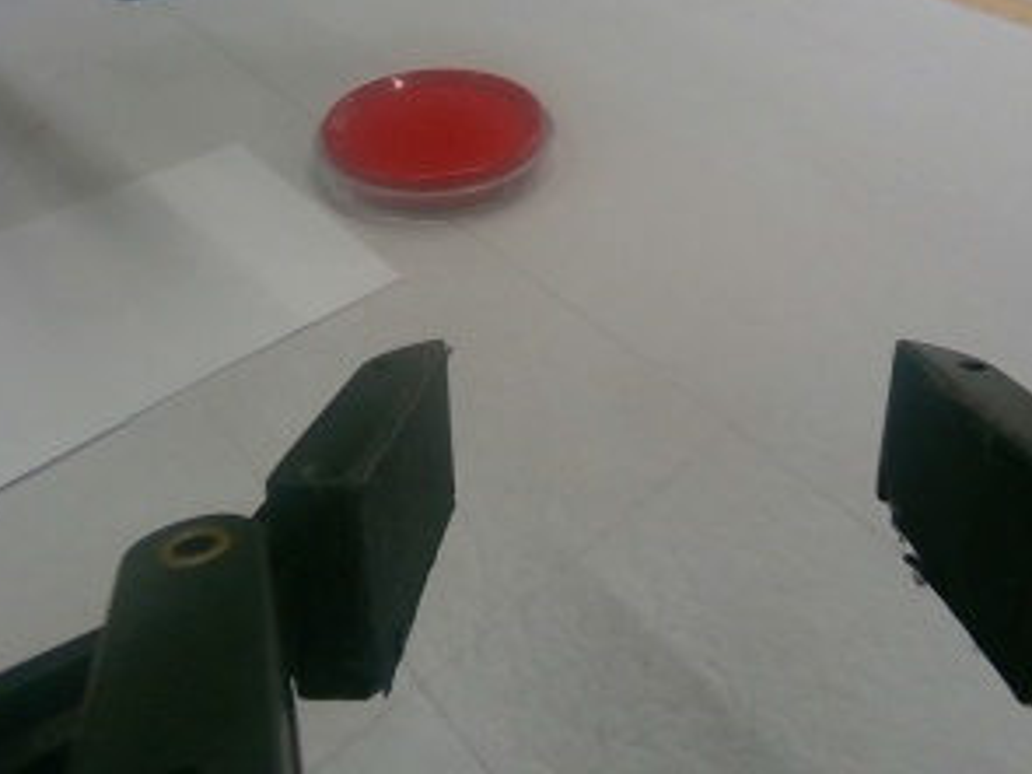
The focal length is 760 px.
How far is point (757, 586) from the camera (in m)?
0.16
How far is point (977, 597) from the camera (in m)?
0.08
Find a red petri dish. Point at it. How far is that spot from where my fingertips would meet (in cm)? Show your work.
Where the fingertips would meet: pixel (660, 397), depth: about 11.2 cm
Red petri dish: pixel (435, 134), depth: about 25.7 cm
Forward = object depth - fingertip depth = 25.7 - 11.2 = 14.5 cm
Right of the fingertips: about -6.5 cm
Down from the fingertips: about -8.0 cm
Total distance = sqrt(forward^2 + right^2 + down^2) = sqrt(14.5^2 + (-6.5)^2 + (-8.0)^2) = 17.8 cm
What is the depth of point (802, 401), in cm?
19.5
